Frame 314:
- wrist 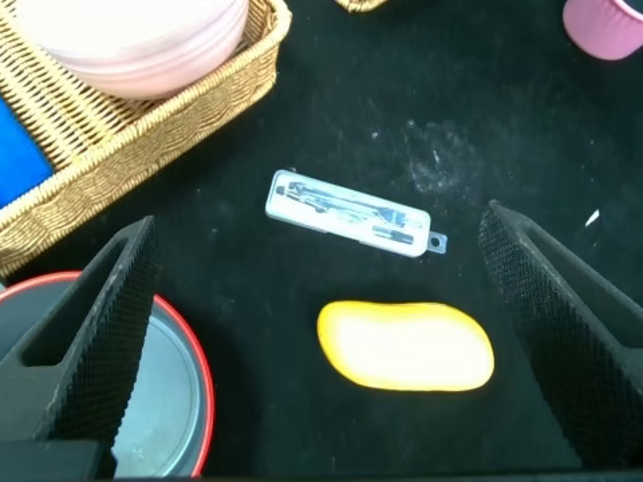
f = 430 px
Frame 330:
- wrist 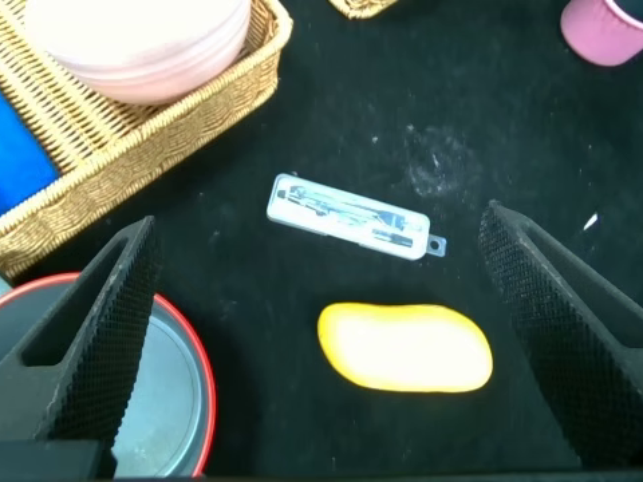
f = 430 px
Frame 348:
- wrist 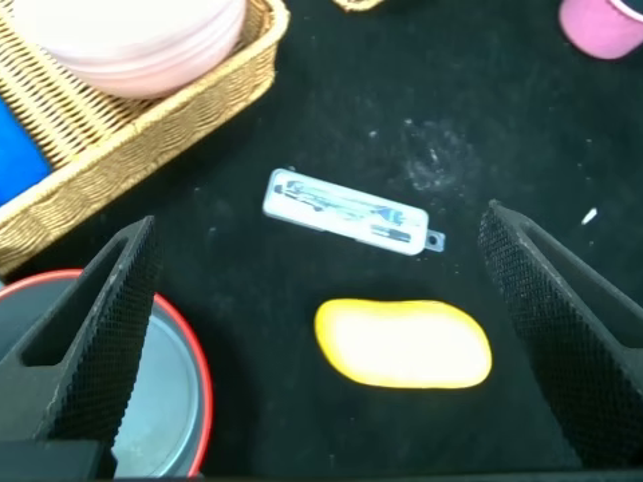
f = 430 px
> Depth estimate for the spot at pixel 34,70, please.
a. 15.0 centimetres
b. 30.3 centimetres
b
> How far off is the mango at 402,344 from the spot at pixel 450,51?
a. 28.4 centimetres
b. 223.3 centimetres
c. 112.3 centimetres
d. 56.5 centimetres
a
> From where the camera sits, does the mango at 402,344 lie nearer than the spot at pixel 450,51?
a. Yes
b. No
a
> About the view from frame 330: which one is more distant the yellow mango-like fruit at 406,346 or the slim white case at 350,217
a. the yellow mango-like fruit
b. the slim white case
b
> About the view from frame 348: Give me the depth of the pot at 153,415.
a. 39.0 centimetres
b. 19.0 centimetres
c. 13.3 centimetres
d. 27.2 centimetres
d
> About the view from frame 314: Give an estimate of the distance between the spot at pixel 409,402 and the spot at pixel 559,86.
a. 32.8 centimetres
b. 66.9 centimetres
a
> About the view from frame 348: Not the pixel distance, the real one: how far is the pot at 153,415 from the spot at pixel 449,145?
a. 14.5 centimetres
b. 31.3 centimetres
b
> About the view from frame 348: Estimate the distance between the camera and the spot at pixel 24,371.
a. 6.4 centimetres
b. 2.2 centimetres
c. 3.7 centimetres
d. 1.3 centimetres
a
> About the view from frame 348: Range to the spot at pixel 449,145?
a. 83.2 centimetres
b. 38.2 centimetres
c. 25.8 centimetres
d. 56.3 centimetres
b
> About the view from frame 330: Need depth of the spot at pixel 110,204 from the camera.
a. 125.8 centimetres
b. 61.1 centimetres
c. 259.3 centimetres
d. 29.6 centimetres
d
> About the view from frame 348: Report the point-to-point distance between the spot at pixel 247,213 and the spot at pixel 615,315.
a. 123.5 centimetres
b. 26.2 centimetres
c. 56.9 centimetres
b
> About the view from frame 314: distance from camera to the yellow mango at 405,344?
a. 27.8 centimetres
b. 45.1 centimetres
a
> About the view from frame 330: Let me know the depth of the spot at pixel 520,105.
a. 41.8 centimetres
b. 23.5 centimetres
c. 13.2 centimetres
a
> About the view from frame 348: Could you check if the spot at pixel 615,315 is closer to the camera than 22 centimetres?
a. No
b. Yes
b
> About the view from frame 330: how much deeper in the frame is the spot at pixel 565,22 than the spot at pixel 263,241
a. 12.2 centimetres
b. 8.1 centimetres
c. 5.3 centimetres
a
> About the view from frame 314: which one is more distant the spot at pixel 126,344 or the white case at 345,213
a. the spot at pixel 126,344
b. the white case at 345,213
b
